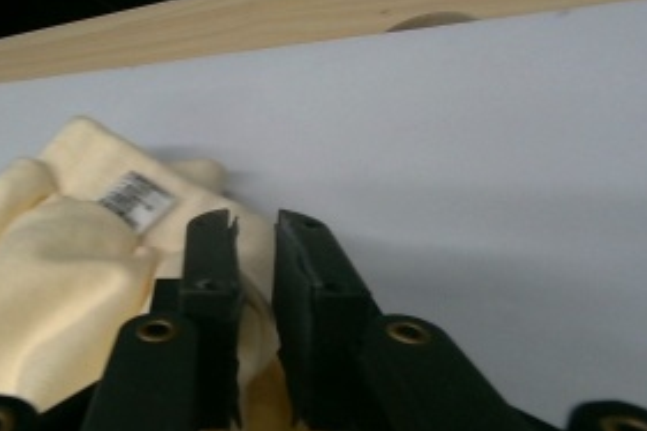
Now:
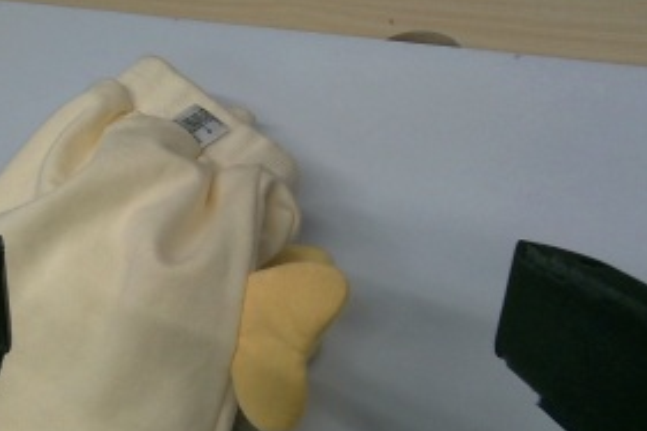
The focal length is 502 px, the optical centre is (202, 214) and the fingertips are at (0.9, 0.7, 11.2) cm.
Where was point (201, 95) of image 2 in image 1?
[138, 157]
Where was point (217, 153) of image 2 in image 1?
[162, 237]
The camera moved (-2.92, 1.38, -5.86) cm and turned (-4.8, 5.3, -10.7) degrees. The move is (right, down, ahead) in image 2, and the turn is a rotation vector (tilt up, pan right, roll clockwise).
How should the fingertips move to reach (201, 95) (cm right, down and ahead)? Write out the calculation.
In image 1: (138, 157)
Lens distortion: small
Without the rotation = (138, 157) rotated by (4.8, -5.3, 10.7) degrees = (105, 97)
Disparity in x = 105 - 201 = -96 px
Pixels from centre = 105 - 202 = -97 px
Depth = (focal length × move right - pixels from centre × move ahead) / disparity = (502 × (-2.92) - (-97) × (-5.86)) / (-96) = (-1465.84 - 568.42) / (-96) = -2034.26 / (-96) = 21.2 cm
Right of the camera = (x - centre x) × depth / focal length = (201 - 202) × 21.2 / 502 = 0.0 cm
Down from the camera = (y - centre y) × depth / focal length = (95 - 214) × 21.2 / 502 = -5.0 cm
Offset = (right, down, depth) - fingertips = (0.0, -5.0, 21.2) - (0.9, 0.7, 11.2) = (-0.9, -5.7, 10.0) cm
Would closing now pinch that exact spot? no
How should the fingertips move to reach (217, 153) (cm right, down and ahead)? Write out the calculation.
In image 1: (162, 237)
Lens distortion: small
Without the rotation = (162, 237) rotated by (4.8, -5.3, 10.7) degrees = (115, 183)
Disparity in x = 115 - 217 = -102 px
Pixels from centre = 115 - 202 = -87 px
Depth = (focal length × move right - pixels from centre × move ahead) / disparity = (502 × (-2.92) - (-87) × (-5.86)) / (-102) = (-1465.84 - 509.82) / (-102) = -1975.66 / (-102) = 19.4 cm
Right of the camera = (x - centre x) × depth / focal length = (217 - 202) × 19.4 / 502 = 0.6 cm
Down from the camera = (y - centre y) × depth / focal length = (153 - 214) × 19.4 / 502 = -2.4 cm
Offset = (right, down, depth) - fingertips = (0.6, -2.4, 19.4) - (0.9, 0.7, 11.2) = (-0.3, -3.1, 8.2) cm
Would closing now pinch that exact spot? no
